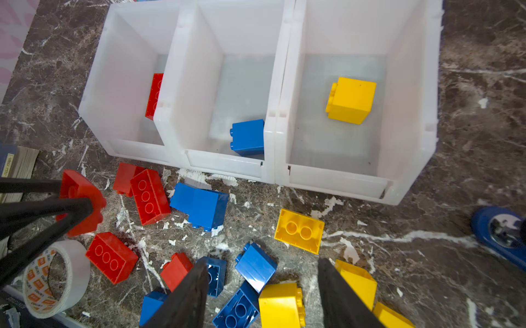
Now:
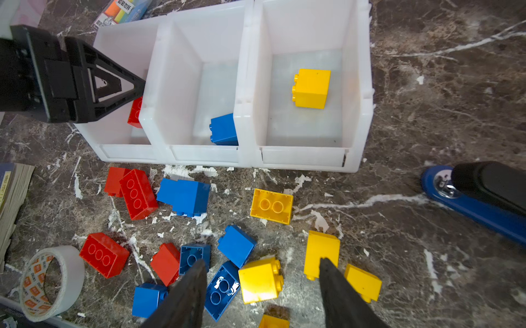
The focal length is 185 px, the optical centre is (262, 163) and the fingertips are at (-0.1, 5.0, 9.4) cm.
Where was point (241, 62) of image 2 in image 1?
[277, 66]
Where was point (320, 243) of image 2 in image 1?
[354, 282]
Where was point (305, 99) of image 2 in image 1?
[342, 112]
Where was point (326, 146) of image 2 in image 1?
[365, 172]
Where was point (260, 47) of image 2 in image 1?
[300, 49]
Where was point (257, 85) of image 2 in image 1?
[294, 96]
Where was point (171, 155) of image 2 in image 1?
[186, 160]
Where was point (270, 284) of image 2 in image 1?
[294, 318]
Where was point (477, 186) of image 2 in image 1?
out of view
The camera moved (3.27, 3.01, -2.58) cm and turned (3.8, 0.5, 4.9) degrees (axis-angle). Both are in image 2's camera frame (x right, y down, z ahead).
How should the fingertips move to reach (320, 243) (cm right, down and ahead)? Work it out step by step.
Same point in image 1: (354, 282)
Lens distortion: small
Without the rotation = (354, 282) rotated by (-3.8, -0.5, -4.9) degrees = (367, 291)
Disparity in y = 291 - 243 = 48 px
Pixels from centre = 291 - 163 = 128 px
Depth = (focal length * move down - pixels from centre * move ahead) / disparity = (185 * 3.01 - 128 * (-2.58)) / 48 = (556.85 - (-330.24)) / 48 = 887.09 / 48 = 18.5 cm
Right of the camera: about 5.8 cm
Down from the camera: about 7.5 cm
Offset = (right, down, depth) - fingertips = (5.8, 7.5, 18.5) - (-0.1, 5.0, 9.4) = (5.9, 2.5, 9.1) cm
Between the fingers? no
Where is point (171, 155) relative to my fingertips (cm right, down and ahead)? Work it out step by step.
Same point in image 1: (186, 160)
Lens distortion: small
Without the rotation = (186, 160) rotated by (-3.8, -0.5, -4.9) degrees = (184, 179)
Disparity in y = 179 - 155 = 24 px
Pixels from centre = 179 - 163 = 16 px
Depth = (focal length * move down - pixels from centre * move ahead) / disparity = (185 * 3.01 - 16 * (-2.58)) / 24 = (556.85 - (-41.28)) / 24 = 598.13 / 24 = 24.9 cm
Right of the camera = (x - centre x) * depth / focal length = (171 - 262) * 24.9 / 185 = -12.2 cm
Down from the camera = (y - centre y) * depth / focal length = (155 - 163) * 24.9 / 185 = -1.1 cm
Offset = (right, down, depth) - fingertips = (-12.2, -1.1, 24.9) - (-0.1, 5.0, 9.4) = (-12.1, -6.1, 15.5) cm
Between the fingers? no
